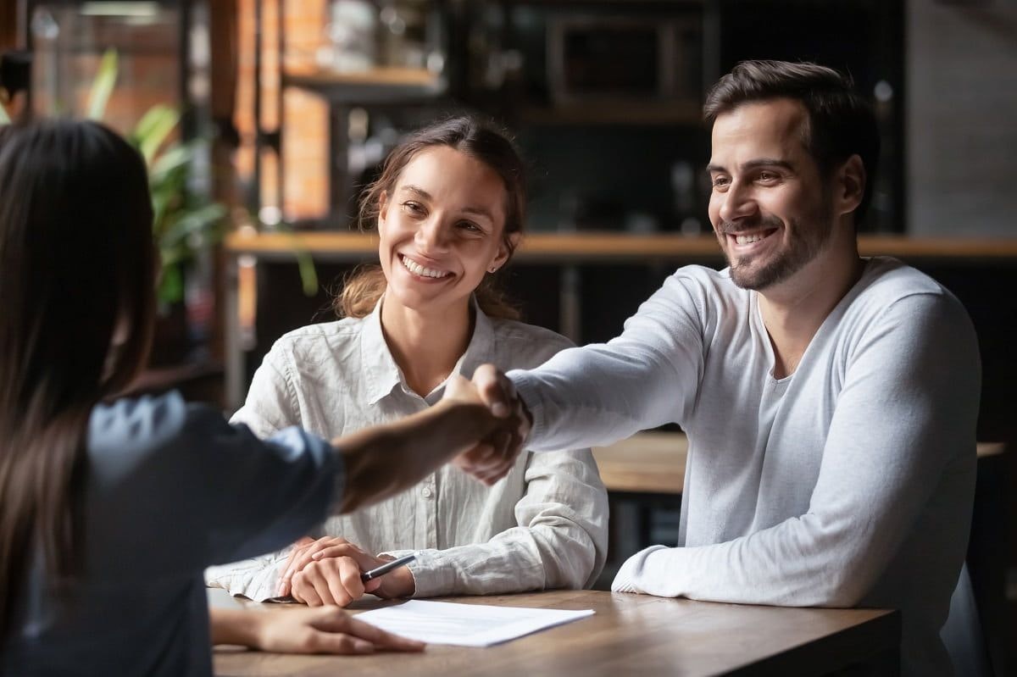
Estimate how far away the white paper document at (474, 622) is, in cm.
201.7
